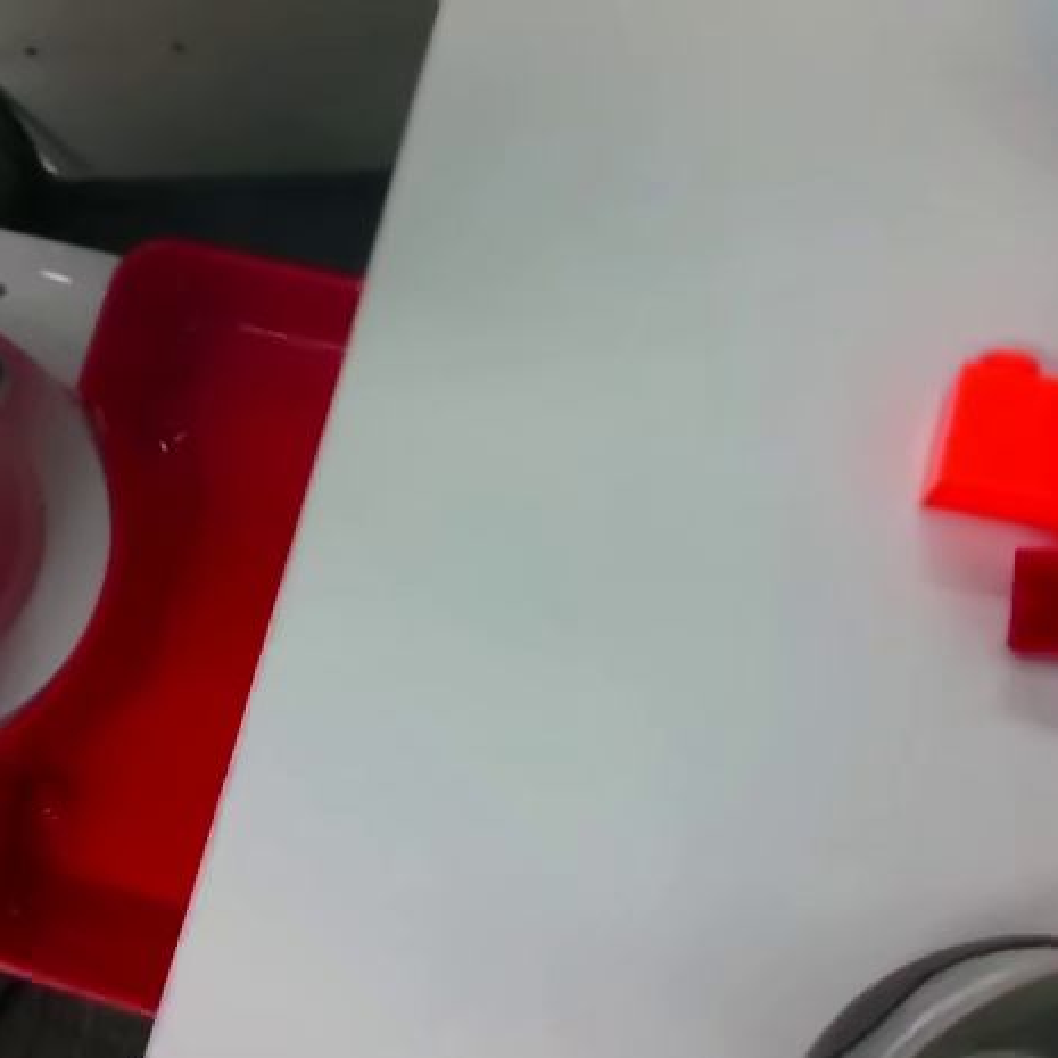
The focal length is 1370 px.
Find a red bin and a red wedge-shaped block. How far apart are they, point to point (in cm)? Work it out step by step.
Red bin: pixel (160, 729), depth ≈ 69.2 cm
Red wedge-shaped block: pixel (1047, 451), depth ≈ 20.6 cm
Offset in the image plane ≈ 25.4 cm
Depth offset = 69.2 − 20.6 = 48.6 cm
Straight-line distance = √(offset in the image plane² + depth offset²) = √(25.4² + 48.6²) = 54.8 cm
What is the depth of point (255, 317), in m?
0.740
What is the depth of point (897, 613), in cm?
21.7
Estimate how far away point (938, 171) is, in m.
0.229
